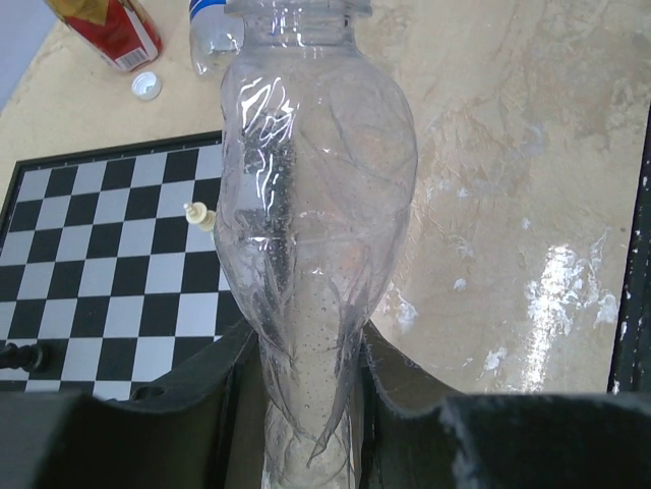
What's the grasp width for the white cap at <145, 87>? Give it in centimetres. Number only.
3.1
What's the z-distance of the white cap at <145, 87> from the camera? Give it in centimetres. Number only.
44.3
